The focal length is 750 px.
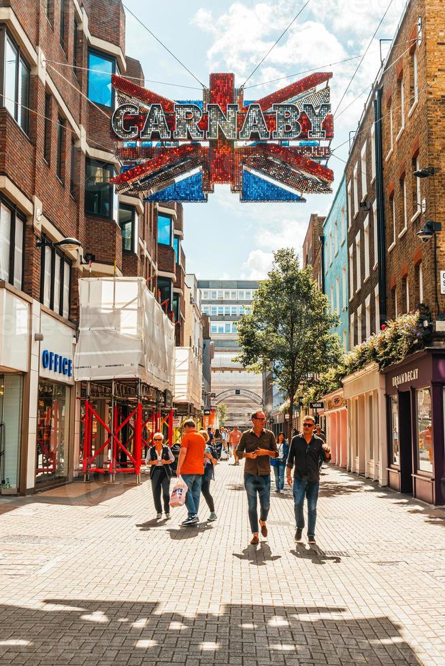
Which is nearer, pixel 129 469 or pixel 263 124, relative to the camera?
pixel 263 124

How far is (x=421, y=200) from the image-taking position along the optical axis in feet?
59.8

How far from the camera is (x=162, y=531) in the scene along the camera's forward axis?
38.6 ft

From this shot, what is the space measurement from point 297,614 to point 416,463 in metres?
11.5

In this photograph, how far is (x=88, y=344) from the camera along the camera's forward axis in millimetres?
21750

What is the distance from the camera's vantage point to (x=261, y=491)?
421 inches

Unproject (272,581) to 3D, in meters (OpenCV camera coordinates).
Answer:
(0.53, 2.64, 7.98)

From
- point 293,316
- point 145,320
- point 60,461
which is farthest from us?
point 293,316

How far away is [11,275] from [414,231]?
32.7 ft

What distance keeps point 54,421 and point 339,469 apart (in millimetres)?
16243

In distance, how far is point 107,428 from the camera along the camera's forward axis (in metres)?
20.0

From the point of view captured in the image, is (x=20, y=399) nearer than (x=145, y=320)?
Yes

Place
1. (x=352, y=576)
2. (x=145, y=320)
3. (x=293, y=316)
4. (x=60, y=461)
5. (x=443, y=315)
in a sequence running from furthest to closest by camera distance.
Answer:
(x=293, y=316)
(x=145, y=320)
(x=60, y=461)
(x=443, y=315)
(x=352, y=576)

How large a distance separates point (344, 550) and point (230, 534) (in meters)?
2.01

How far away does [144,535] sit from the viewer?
36.9ft

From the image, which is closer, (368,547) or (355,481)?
(368,547)

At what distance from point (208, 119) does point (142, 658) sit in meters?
7.07

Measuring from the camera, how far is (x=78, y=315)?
21922 millimetres

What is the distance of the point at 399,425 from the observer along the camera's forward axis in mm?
19375

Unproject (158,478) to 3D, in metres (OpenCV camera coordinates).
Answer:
(-1.10, 2.48, 12.81)

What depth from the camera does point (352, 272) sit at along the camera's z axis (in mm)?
32656

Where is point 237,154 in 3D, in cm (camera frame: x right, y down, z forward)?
(21, -240, 1011)

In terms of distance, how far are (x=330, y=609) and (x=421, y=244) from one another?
1299cm
